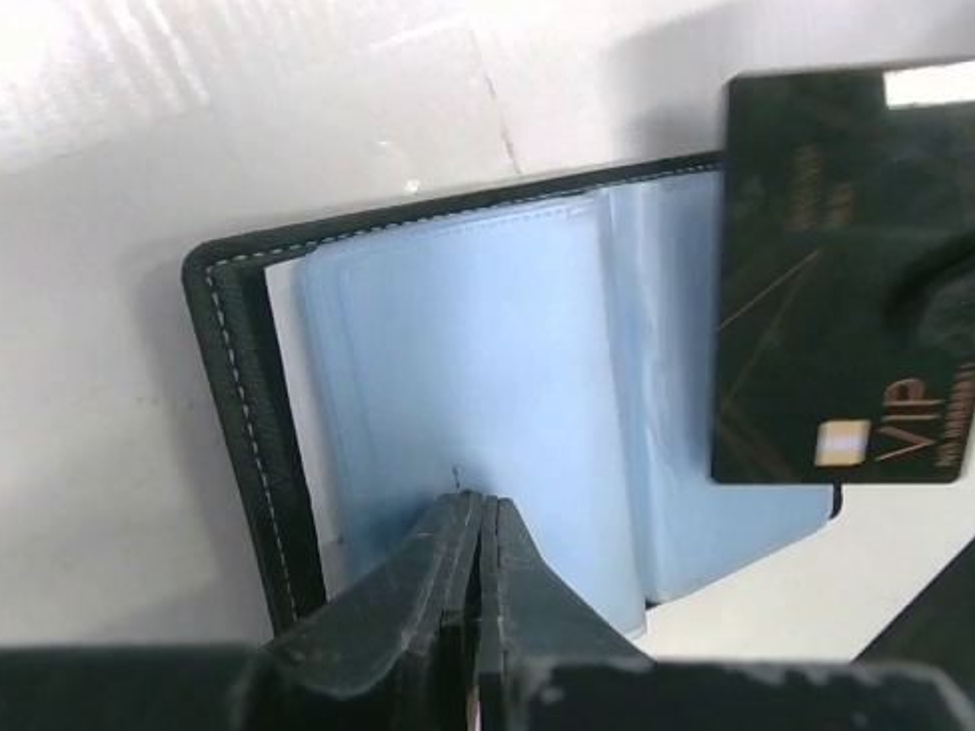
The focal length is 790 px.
whats the distance gripper tips -> the black card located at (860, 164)

Distance is 92 millimetres.

